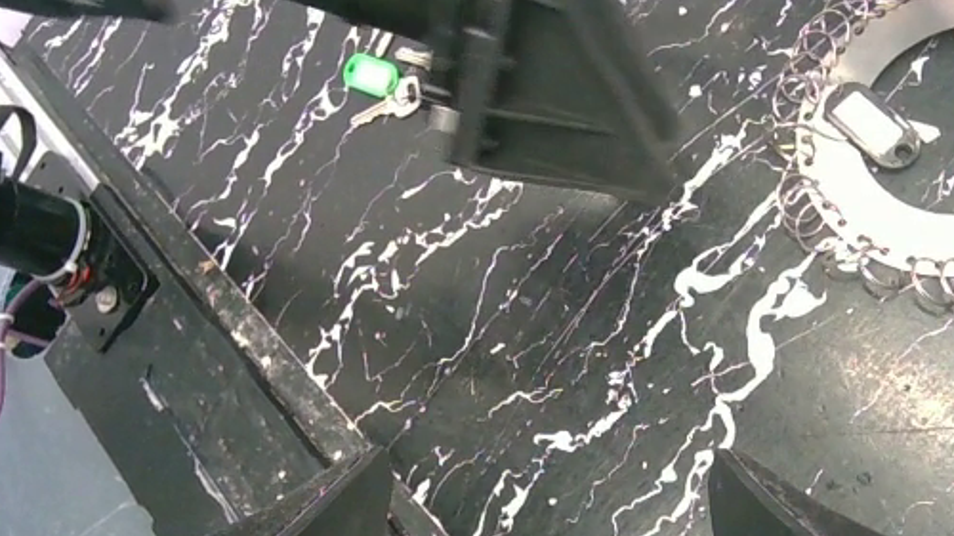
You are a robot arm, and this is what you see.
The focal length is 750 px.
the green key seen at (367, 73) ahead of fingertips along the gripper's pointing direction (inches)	14.5
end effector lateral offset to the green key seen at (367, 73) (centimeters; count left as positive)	11.9
